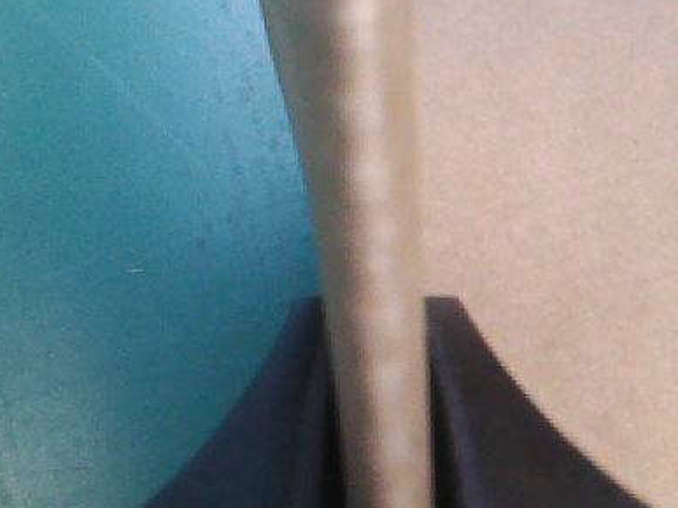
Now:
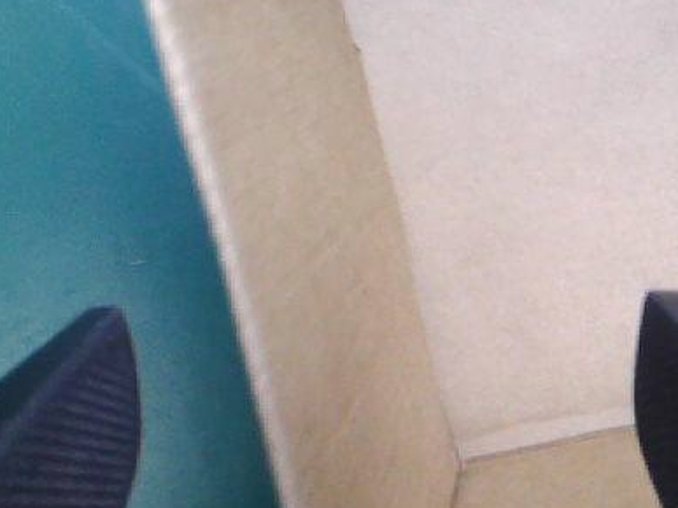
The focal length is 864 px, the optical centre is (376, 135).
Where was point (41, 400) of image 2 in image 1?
on the gripper
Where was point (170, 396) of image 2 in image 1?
[134, 392]
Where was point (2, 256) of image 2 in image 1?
out of view
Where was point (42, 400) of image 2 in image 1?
on the gripper
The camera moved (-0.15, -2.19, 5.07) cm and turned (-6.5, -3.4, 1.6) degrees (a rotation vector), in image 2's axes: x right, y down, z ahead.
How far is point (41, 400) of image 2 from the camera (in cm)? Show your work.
Match in image 1: it moves with the camera, so can't triangulate
Estimated depth ≈ 9.2 cm
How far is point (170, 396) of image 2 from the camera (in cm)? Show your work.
Match in image 1: (134, 392)
Lens distortion: small
Corrected for the turn = (134, 392) rotated by (6.5, 3.4, -1.6) degrees = (200, 291)
Shift in y = 291 - 396 = -105 px
Pixels from centre = 291 - 135 = 156 px
Depth = (focal length * move down - pixels from centre * move ahead) / shift = (864 * (-2.19) - 156 * 5.07) / (-105) = (-1892.16 - 790.92) / (-105) = -2683.08 / (-105) = 25.6 cm
